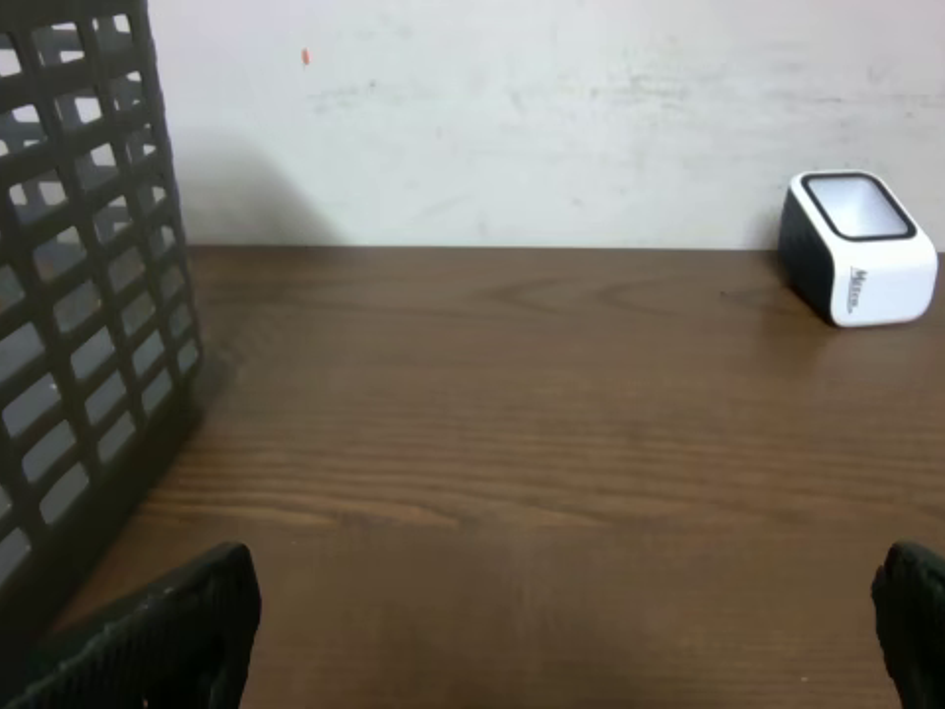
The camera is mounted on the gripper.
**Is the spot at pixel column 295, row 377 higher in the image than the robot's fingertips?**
Yes.

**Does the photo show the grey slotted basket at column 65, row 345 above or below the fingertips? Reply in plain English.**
In the photo, the grey slotted basket at column 65, row 345 is above the fingertips.

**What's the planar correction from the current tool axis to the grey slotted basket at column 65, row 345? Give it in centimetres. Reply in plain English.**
In the gripper frame, pointing the fingers straight at the grey slotted basket at column 65, row 345 calls for a shift of 19.9 cm left and 3.6 cm down.

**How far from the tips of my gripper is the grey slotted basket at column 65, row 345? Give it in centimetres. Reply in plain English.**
Measured from the fingertips, the grey slotted basket is 25.8 cm away.

